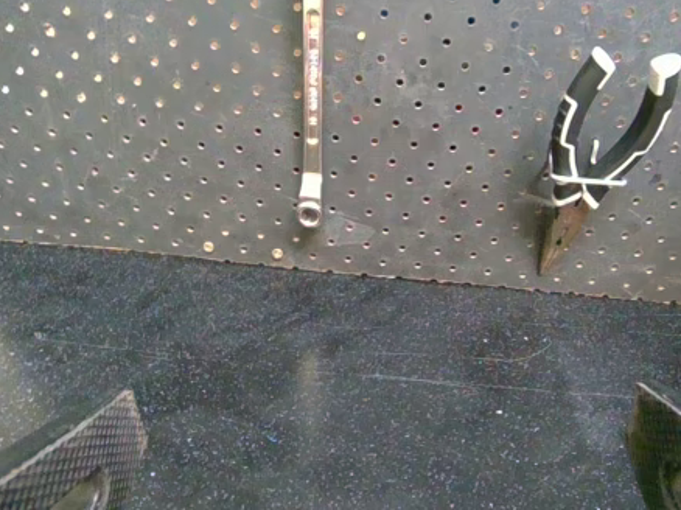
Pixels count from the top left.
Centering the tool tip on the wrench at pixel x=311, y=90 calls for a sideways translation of 0.054 m left.
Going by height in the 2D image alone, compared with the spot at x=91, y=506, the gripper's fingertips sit higher.
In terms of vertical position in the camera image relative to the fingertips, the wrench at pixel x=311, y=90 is further up.
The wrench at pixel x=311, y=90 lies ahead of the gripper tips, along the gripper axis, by 0.249 m.
